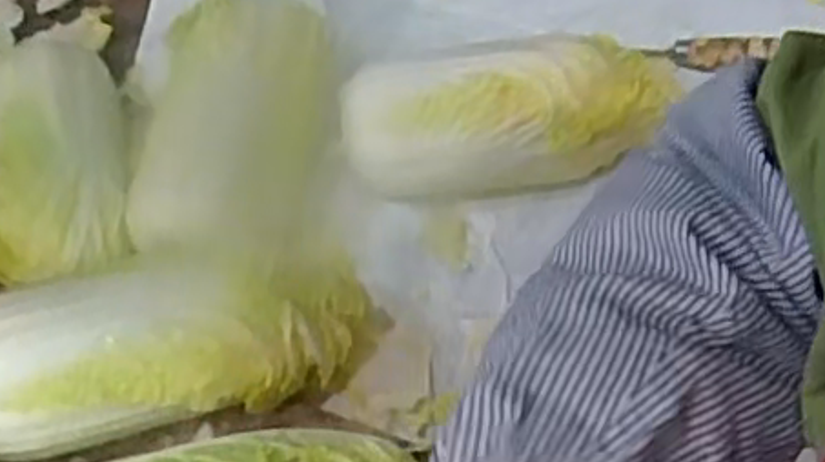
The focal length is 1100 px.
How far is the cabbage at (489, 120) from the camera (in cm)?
68.2
